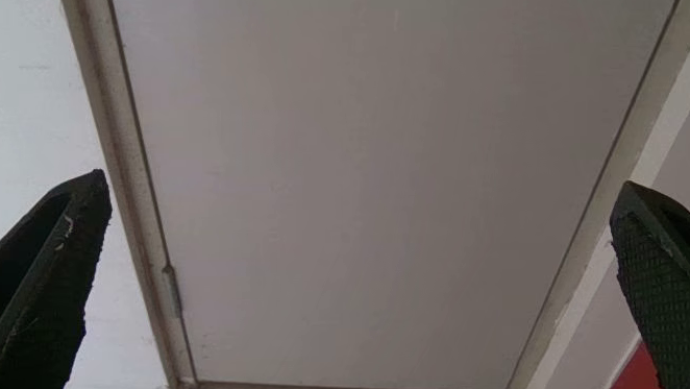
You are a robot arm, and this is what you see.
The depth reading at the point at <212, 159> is 0.744 meters.
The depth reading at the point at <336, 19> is 0.628 meters.
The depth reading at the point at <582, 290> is 0.878 meters.
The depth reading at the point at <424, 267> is 0.873 meters.
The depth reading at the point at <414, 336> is 0.980 meters.
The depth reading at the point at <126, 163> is 0.745 meters.
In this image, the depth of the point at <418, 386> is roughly 1.080 meters.
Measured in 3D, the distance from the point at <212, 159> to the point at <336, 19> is 0.217 meters.
